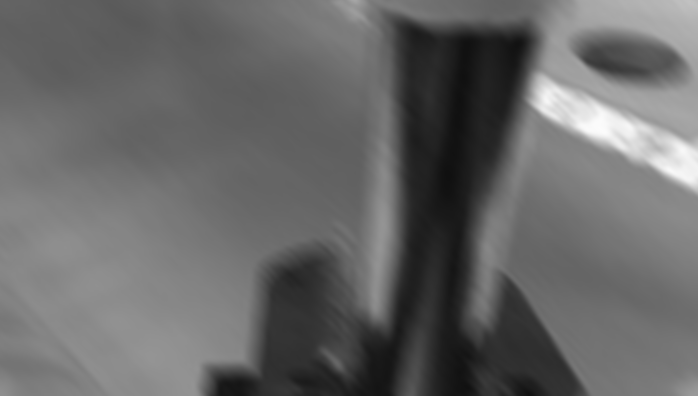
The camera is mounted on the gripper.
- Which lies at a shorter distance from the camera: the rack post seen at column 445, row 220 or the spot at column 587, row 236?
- the rack post seen at column 445, row 220
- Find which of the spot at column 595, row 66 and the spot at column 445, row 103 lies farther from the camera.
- the spot at column 595, row 66
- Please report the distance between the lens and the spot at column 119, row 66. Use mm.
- roughly 404 mm
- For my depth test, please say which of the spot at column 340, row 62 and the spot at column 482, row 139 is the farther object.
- the spot at column 340, row 62
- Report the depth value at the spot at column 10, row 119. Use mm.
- roughly 363 mm
